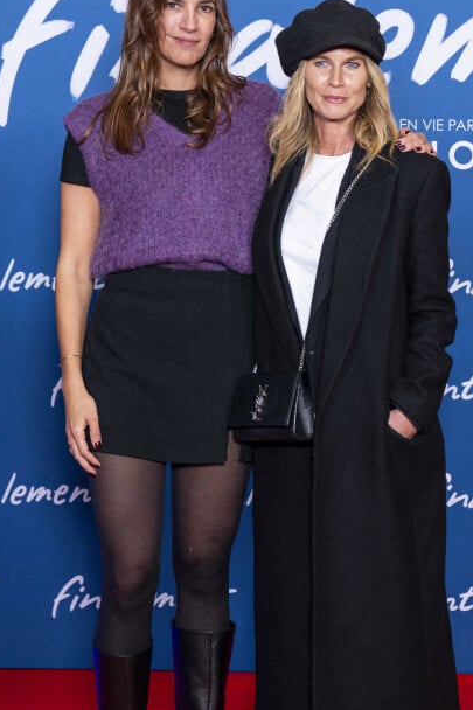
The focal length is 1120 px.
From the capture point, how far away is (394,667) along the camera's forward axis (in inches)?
81.2

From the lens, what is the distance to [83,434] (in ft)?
6.89

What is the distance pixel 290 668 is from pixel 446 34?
176 cm

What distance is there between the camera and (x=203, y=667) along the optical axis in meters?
2.16

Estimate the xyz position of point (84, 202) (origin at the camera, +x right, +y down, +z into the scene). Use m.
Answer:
(-0.29, -0.29, 2.18)

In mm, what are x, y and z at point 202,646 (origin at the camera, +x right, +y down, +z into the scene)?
(-66, 565, 2150)

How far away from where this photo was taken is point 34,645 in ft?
10.5

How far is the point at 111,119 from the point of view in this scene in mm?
2120

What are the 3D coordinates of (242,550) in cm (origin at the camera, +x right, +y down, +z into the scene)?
(2, 55, 315)

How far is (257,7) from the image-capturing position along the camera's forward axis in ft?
9.98

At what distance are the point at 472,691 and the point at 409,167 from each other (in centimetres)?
160

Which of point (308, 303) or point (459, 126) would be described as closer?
point (308, 303)

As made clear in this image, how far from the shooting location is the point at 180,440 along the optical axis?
208 cm

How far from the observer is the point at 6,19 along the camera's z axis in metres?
3.09

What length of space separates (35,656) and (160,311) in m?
1.54

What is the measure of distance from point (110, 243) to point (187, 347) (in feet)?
0.80

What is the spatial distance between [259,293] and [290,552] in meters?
0.50

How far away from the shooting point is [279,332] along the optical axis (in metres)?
2.06

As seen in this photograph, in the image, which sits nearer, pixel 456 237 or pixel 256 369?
pixel 256 369

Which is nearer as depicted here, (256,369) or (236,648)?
(256,369)

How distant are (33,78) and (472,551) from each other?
69.9 inches
